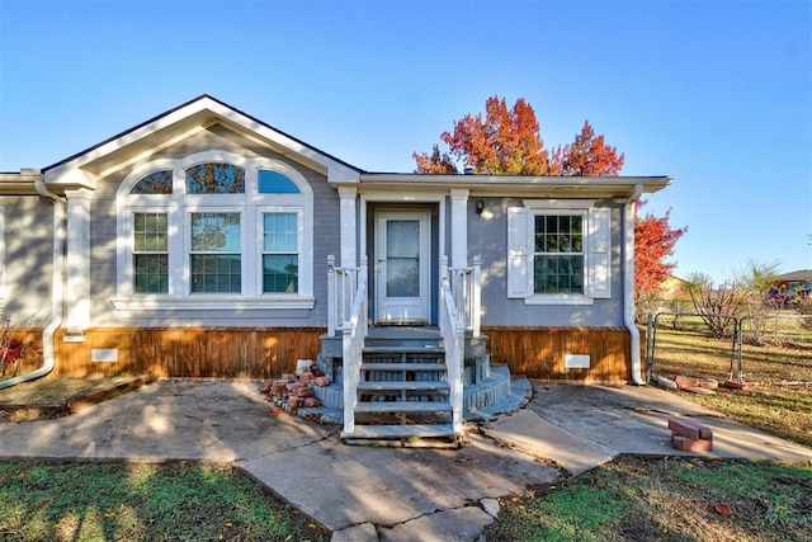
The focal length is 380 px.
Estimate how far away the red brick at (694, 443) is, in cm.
357.8
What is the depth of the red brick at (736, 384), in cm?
591.0
